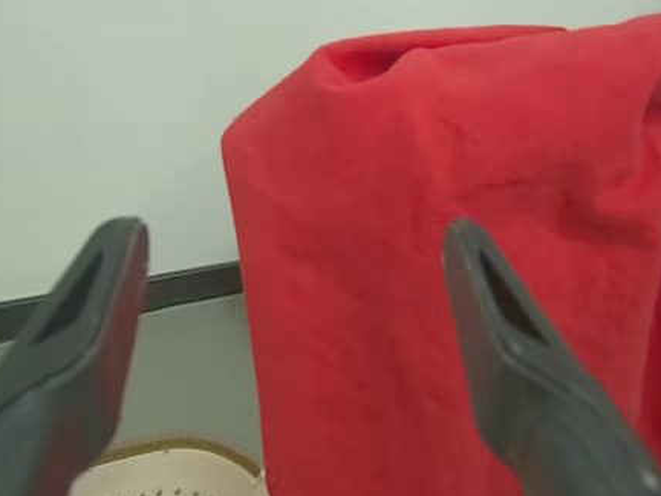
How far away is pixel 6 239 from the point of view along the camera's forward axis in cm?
66.7

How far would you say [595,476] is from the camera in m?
0.073

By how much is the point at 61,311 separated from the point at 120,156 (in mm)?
624

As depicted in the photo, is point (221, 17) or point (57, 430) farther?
point (221, 17)

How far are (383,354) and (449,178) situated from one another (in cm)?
4.4

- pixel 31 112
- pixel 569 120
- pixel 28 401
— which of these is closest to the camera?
pixel 28 401

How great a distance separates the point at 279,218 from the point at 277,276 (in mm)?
14

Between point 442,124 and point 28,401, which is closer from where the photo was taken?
point 28,401

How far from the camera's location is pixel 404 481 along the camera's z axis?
0.584 feet

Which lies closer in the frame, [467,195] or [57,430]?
[57,430]

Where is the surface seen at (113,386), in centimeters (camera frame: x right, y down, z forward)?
(-2.5, 1.6, 8.5)

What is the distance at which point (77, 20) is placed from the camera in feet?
1.903

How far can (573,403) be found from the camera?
0.265 feet

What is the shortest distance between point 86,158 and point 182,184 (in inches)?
4.26

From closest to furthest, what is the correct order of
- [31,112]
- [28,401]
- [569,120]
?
1. [28,401]
2. [569,120]
3. [31,112]

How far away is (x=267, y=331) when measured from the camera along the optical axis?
0.586 feet

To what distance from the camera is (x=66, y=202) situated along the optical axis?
2.222 ft

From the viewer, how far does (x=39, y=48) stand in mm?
577

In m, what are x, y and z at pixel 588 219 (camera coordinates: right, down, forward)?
(0.058, -0.006, 0.167)

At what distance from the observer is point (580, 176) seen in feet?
0.540

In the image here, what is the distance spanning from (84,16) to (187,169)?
193 millimetres

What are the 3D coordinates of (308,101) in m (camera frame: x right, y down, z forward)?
(-0.005, -0.034, 0.170)
